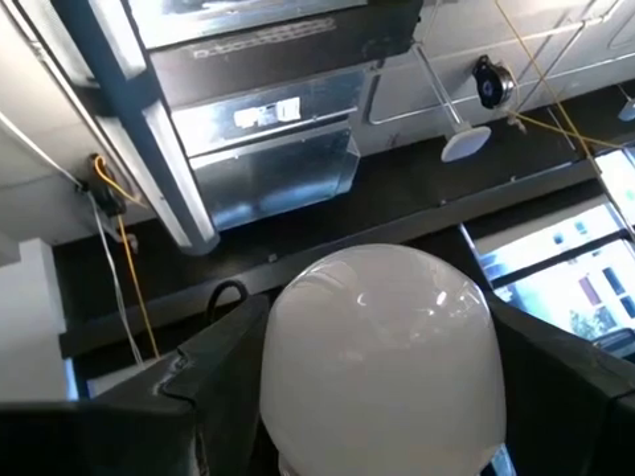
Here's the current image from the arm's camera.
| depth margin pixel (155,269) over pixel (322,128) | 0.76 meters |
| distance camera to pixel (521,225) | 3.62 meters |
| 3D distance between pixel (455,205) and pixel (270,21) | 2.40 meters |
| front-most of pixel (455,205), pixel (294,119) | pixel (294,119) |
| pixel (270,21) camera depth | 1.69 meters |
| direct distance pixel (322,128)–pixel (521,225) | 2.16 meters |
